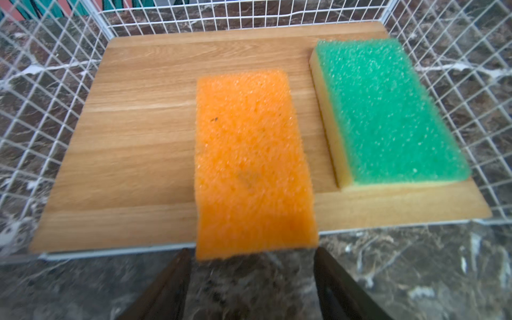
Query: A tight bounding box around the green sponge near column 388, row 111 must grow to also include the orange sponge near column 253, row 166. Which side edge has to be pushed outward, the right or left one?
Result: left
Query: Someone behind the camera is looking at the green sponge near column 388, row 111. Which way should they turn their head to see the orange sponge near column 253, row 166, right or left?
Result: left
